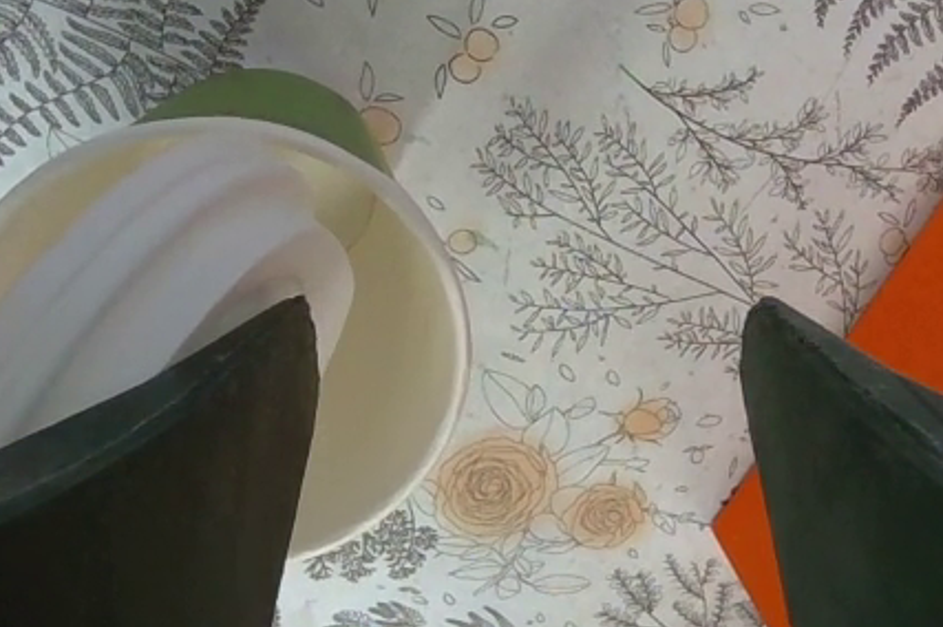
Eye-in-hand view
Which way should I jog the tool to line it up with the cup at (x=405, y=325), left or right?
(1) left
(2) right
1
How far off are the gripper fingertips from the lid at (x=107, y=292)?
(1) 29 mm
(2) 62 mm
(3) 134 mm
2
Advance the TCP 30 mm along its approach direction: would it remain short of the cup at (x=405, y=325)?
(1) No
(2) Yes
1
